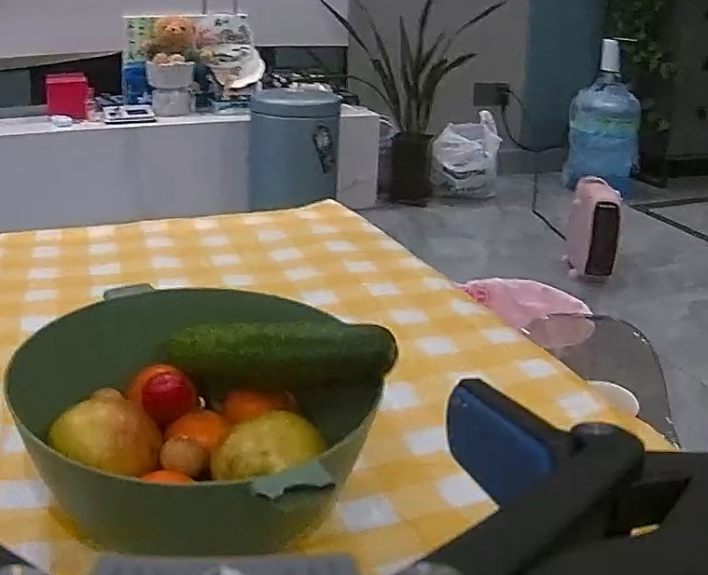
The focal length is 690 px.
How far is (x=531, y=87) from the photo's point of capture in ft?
8.66

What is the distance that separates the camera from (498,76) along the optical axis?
256.5 centimetres

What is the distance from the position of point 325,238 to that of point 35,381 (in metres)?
0.45

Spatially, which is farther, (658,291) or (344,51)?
(344,51)

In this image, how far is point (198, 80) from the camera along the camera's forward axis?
6.781ft

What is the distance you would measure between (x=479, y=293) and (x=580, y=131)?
62.69 inches

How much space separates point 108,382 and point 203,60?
1814 millimetres

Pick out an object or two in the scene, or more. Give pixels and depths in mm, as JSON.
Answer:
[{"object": "cucumber", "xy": [283, 351], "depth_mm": 368}, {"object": "bowl", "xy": [87, 485], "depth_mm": 276}]

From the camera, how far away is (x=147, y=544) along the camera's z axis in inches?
11.57

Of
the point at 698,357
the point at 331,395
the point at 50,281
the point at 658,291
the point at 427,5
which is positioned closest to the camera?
the point at 331,395

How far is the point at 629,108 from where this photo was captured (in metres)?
2.38

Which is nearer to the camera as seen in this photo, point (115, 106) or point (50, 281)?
point (50, 281)

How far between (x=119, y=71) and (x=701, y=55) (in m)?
2.29

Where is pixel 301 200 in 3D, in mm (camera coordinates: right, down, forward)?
(-140, -233, 1879)

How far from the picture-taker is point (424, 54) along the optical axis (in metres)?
2.40

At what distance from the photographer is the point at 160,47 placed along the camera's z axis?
199.1 cm

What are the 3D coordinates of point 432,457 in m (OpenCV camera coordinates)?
(0.051, 0.106, 0.430)

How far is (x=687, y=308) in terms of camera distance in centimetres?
164.5
